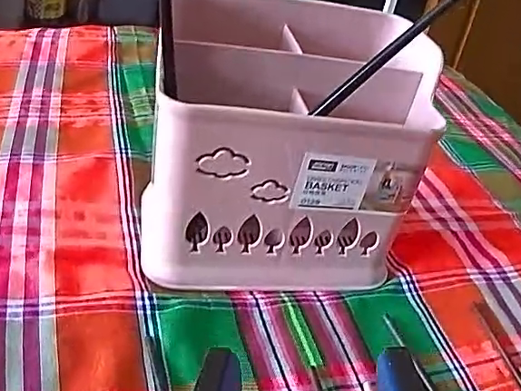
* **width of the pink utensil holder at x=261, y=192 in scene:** 139 mm.
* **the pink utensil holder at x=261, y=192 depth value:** 278 mm.
